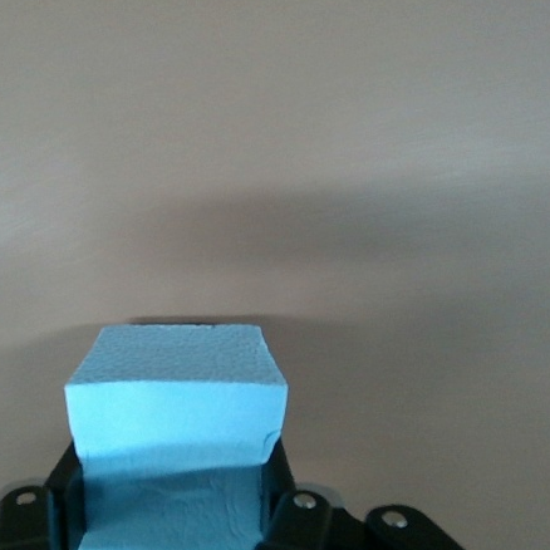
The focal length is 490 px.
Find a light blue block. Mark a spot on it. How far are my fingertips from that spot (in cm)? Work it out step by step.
Where the fingertips would meet: pixel (178, 477), depth ≈ 16.4 cm
Light blue block: pixel (177, 406), depth ≈ 13.3 cm
Ahead = object depth − fingertip depth = 13.3 − 16.4 = -3.1 cm
Right of the fingertips ≈ 0.2 cm
Down from the fingertips ≈ -3.1 cm
Straight-line distance = √(ahead² + right² + down²) = √((-3.1)² + 0.2² + (-3.1)²) = 4.4 cm
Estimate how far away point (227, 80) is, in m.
0.187
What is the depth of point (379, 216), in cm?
19.7
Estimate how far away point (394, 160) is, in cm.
19.4
